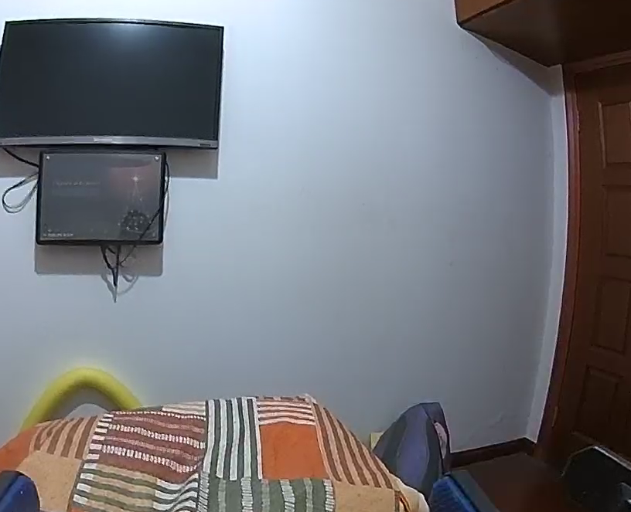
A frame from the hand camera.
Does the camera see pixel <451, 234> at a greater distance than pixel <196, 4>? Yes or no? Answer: yes
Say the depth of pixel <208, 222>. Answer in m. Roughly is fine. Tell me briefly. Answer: About 1.5 m from the camera.
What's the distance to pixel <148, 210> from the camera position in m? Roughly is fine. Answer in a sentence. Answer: The camera is 1.4 m from pixel <148, 210>.
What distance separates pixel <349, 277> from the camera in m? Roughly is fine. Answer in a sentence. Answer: I'd estimate 1.7 m.
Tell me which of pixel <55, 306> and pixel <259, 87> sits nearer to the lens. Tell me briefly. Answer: Pixel <55, 306>, it seems.
